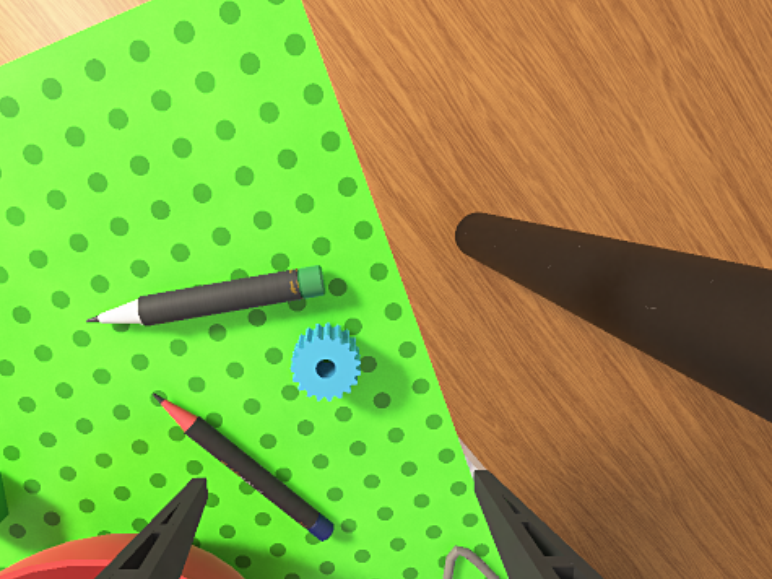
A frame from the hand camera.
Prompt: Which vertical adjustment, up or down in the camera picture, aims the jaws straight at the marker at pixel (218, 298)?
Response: up

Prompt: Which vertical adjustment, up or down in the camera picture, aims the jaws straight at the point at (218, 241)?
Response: up

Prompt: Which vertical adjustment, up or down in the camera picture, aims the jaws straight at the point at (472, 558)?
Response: down

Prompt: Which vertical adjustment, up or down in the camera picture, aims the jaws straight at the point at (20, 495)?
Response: down

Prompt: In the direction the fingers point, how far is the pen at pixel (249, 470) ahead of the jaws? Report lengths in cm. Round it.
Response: ~9 cm

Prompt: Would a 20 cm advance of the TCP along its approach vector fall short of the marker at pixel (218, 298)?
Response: no

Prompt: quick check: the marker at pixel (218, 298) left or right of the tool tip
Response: left

